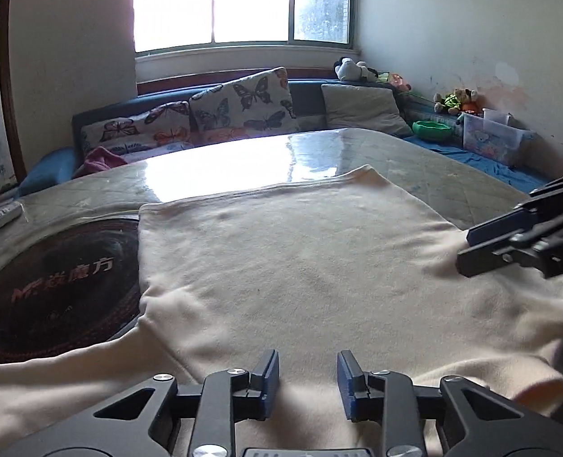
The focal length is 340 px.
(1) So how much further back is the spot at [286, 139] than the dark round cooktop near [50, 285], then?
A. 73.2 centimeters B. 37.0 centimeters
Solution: B
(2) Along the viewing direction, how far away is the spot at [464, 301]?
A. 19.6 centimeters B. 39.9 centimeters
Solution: A
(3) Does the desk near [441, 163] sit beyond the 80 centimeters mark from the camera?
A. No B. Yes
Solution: A
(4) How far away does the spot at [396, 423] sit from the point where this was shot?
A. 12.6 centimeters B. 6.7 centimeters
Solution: B
